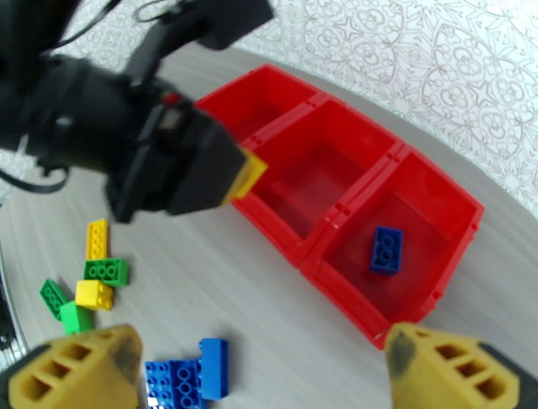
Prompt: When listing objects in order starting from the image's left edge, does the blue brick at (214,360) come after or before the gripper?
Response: before

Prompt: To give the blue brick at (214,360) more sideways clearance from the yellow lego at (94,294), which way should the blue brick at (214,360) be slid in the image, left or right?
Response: right

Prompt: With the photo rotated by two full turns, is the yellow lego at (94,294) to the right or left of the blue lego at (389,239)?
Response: left

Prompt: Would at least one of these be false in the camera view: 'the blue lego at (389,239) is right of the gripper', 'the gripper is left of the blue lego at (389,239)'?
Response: no

